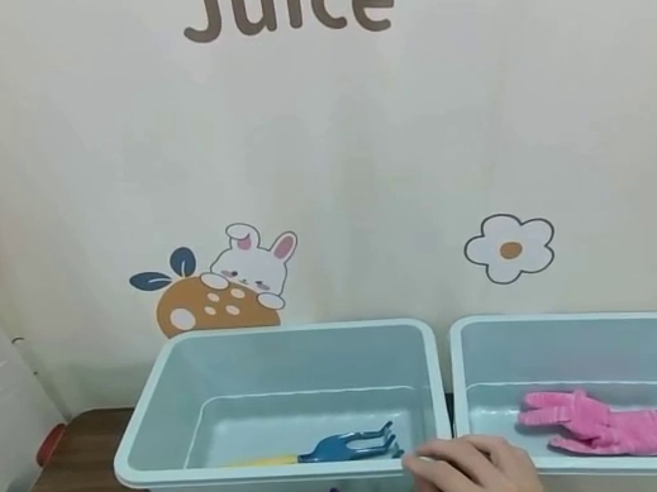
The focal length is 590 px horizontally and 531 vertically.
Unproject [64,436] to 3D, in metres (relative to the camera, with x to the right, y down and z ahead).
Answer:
(-0.321, 0.259, 0.712)

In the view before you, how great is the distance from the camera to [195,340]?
647 millimetres

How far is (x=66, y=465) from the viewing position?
676 mm

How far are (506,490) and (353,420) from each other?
1.016 feet

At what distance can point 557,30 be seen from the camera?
0.462 meters

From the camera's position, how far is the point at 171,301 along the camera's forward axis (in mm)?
629

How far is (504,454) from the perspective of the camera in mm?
428

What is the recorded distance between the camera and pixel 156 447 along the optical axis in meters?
0.551

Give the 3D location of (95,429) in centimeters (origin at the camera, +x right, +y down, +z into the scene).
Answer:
(-28.6, 25.2, 71.9)

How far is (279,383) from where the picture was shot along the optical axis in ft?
2.226

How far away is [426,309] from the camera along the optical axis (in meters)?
0.615

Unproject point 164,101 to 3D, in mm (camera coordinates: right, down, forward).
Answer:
(-134, -129, 525)

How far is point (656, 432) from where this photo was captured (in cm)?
58.6
